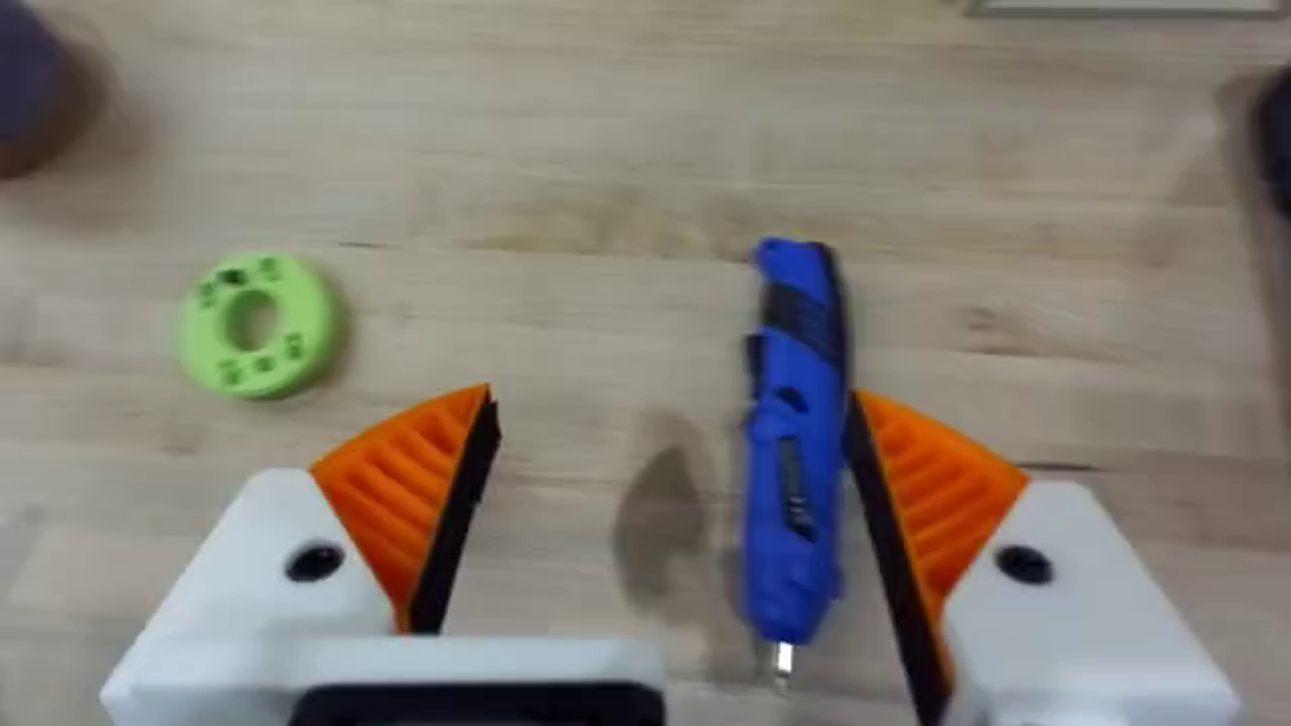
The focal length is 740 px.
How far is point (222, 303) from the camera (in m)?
0.43
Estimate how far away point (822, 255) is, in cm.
39.0
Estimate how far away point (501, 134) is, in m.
0.46
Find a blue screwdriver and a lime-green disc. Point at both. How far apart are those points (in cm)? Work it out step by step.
Blue screwdriver: at (795, 349), depth: about 37.6 cm
Lime-green disc: at (249, 370), depth: about 41.7 cm
Difference across the image: about 30.1 cm
Depth difference = 41.7 - 37.6 = 4.1 cm
Distance = sqrt(difference across the image^2 + depth difference^2) = sqrt(30.1^2 + 4.1^2) = 30.4 cm
